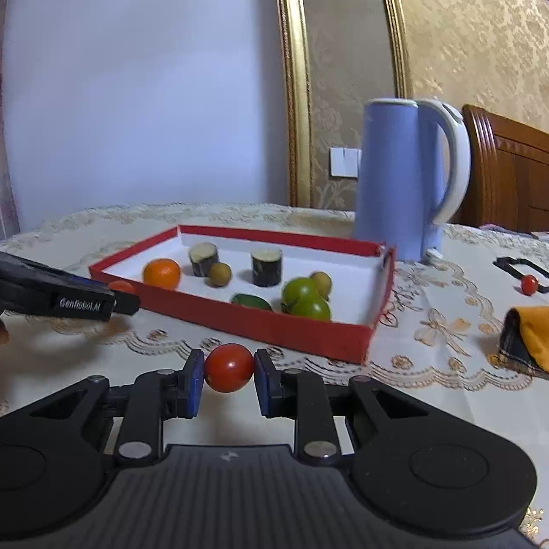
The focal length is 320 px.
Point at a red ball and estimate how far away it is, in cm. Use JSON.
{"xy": [228, 366], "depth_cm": 12.6}
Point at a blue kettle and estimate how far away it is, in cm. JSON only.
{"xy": [404, 202], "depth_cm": 37.6}
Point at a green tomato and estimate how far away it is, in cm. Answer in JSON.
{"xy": [312, 305], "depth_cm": 25.2}
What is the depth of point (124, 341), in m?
0.275
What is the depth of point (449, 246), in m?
0.451
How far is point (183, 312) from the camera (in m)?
0.291
